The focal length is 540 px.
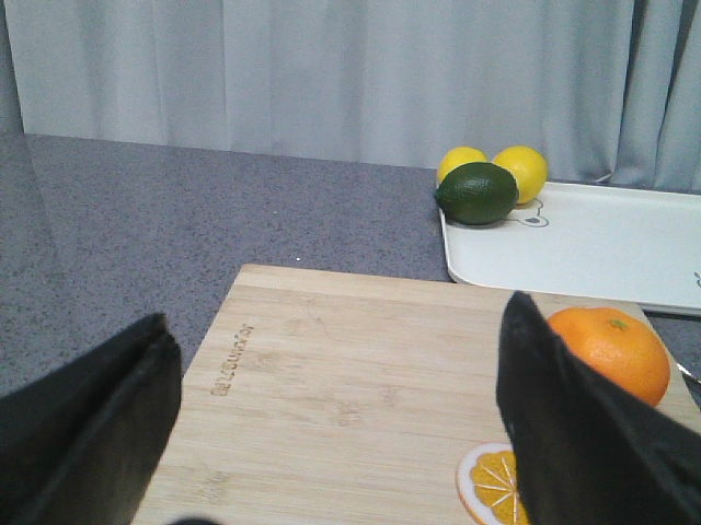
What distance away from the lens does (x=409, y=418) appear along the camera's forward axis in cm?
31.9

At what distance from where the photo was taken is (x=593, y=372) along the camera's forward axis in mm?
84

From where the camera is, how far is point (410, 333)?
39.0 centimetres

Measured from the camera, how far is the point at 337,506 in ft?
0.876

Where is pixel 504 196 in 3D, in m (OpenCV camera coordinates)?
(0.158, -0.043, 0.555)

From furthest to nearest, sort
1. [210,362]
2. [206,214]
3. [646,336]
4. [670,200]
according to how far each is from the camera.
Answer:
1. [670,200]
2. [206,214]
3. [210,362]
4. [646,336]

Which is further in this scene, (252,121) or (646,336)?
(252,121)

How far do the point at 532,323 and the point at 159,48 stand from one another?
2.349 ft

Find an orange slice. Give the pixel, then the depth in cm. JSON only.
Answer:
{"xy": [497, 487], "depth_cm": 27.6}

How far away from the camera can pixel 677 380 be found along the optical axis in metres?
0.364

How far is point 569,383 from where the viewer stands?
0.085 meters

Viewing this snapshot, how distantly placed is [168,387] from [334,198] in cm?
54.8

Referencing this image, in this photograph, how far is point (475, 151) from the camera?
645 mm

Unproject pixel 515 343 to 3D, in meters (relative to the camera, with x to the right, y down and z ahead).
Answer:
(0.031, 0.020, 0.101)

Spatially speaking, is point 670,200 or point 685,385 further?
point 670,200

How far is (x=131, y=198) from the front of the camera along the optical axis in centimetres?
60.5

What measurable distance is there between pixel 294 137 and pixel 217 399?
0.484 meters

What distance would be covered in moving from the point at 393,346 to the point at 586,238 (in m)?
0.306
